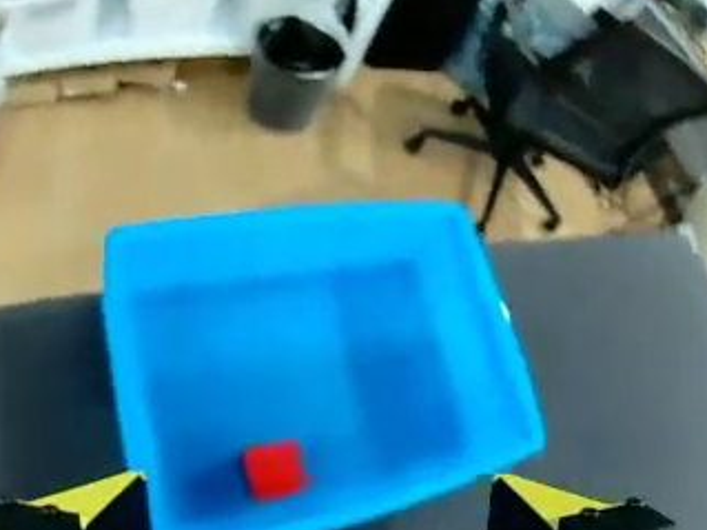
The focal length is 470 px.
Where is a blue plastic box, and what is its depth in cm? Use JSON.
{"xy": [346, 331], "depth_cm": 31.9}
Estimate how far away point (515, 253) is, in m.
0.401
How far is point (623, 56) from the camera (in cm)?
76.2
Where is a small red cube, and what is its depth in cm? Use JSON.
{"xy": [278, 475], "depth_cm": 24.4}
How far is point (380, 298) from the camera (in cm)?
33.5
